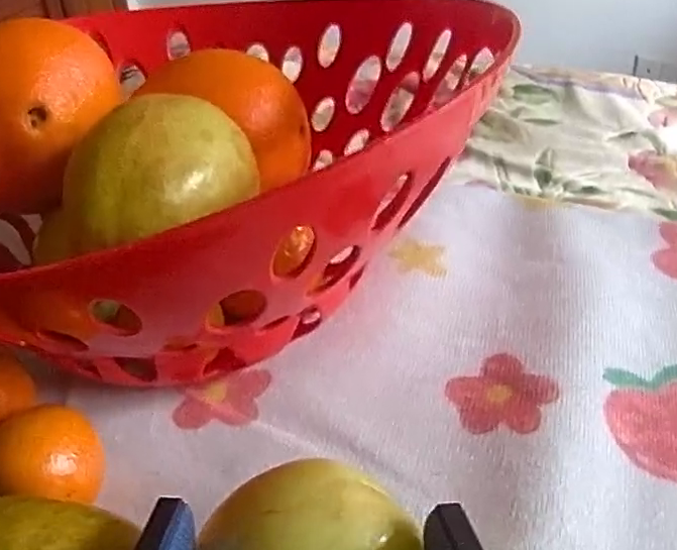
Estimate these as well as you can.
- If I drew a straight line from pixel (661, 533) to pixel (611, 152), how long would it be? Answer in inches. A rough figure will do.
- ~34 in
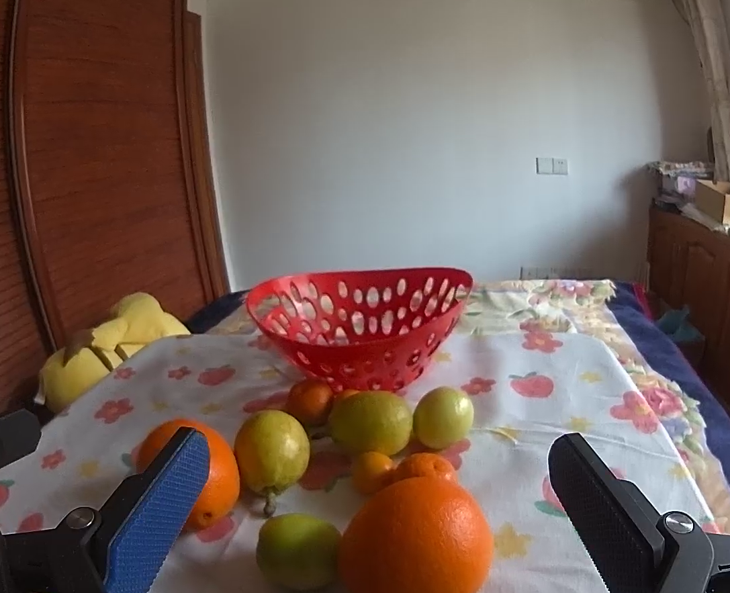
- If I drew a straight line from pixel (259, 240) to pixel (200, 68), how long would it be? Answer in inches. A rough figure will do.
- ~46 in
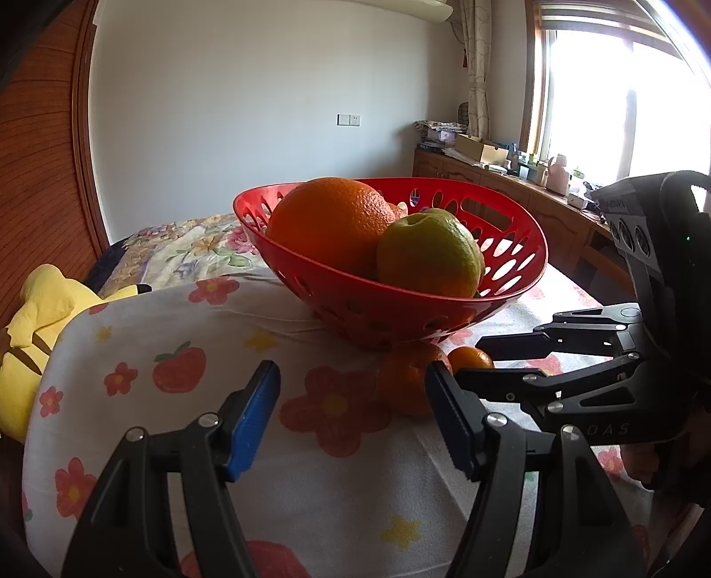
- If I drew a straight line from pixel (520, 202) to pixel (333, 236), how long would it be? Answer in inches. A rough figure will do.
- ~58 in
